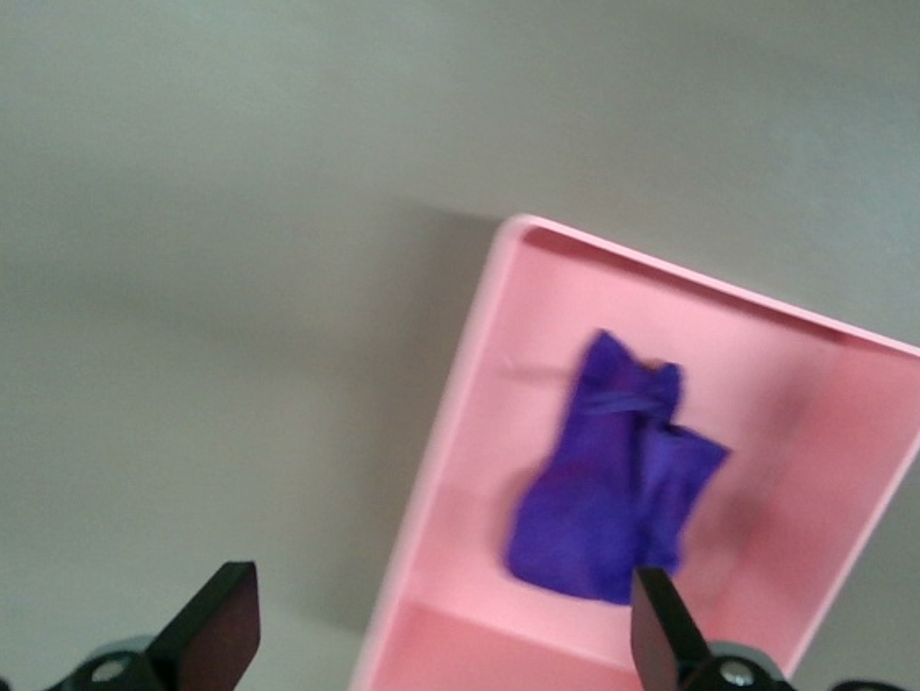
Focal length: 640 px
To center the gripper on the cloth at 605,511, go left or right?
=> Right
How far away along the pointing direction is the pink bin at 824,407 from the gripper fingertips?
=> ~25cm
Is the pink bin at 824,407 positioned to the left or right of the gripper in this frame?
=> Right
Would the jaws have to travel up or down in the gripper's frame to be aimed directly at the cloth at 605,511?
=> Down
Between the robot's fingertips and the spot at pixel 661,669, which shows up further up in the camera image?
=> The robot's fingertips
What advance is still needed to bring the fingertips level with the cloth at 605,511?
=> ~24cm
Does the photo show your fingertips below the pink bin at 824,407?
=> Yes
